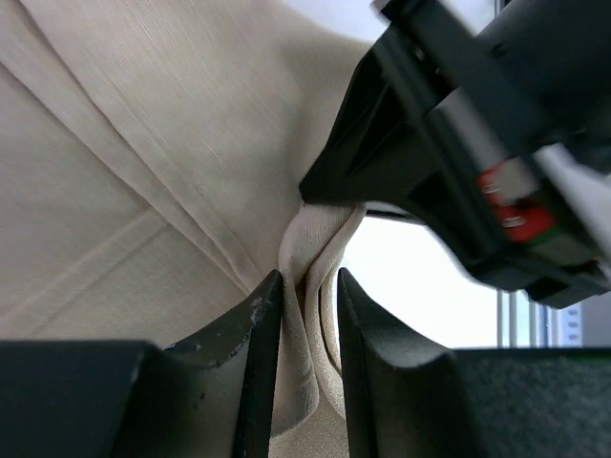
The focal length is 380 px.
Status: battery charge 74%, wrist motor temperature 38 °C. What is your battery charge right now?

My battery charge is 74%.

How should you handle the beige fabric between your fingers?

pinch gently, don't pull hard

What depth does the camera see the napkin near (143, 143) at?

6.1 inches

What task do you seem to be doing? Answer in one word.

folding

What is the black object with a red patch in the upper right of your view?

another robot gripper

